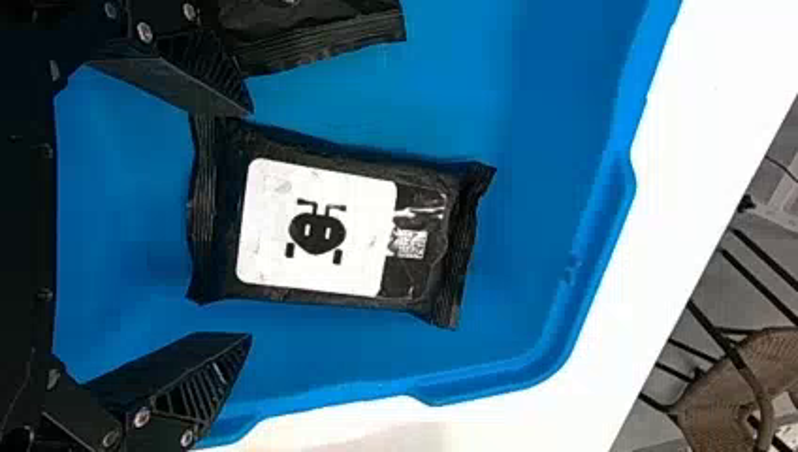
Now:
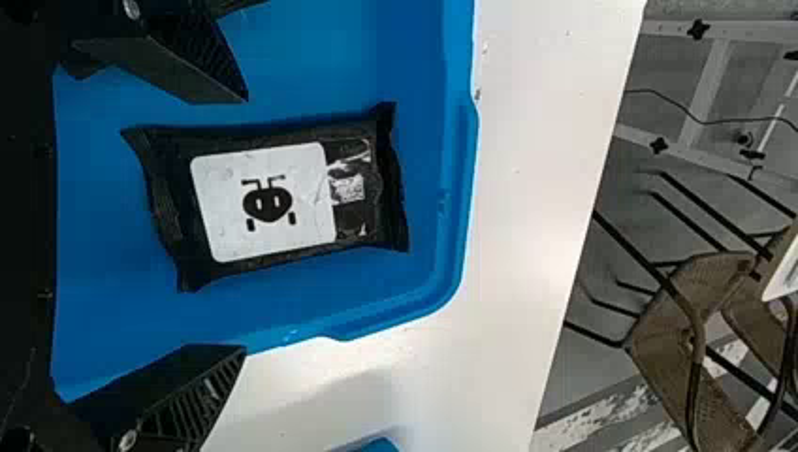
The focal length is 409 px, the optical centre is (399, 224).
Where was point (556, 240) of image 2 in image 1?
[651, 308]
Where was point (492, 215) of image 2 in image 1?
hidden
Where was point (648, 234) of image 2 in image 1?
[710, 293]
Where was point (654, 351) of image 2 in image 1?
[705, 424]
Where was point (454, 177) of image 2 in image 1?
[590, 245]
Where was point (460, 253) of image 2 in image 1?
[576, 327]
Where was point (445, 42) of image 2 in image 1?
[618, 96]
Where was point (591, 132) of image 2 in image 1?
[717, 198]
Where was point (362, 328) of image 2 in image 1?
[454, 394]
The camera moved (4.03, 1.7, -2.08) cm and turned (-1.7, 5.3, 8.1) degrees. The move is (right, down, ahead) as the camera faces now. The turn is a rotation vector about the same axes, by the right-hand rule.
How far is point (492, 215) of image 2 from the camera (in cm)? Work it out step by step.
Same point in image 1: hidden, so can't triangulate
Depth by eye ≈ 33.3 cm
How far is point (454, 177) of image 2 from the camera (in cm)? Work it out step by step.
Same point in image 1: (590, 245)
Lens distortion: small
Corrected for the turn = (590, 245) rotated by (1.7, -5.3, -8.1) degrees = (546, 209)
Disparity in x = 546 - 454 = 92 px
Pixels from centre = 546 - 399 = 147 px
Depth = (focal length * move right - pixels from centre * move ahead) / disparity = (409 * 4.03 - 147 * (-2.08)) / 92 = (1648.27 - (-305.76)) / 92 = 1954.03 / 92 = 21.2 cm
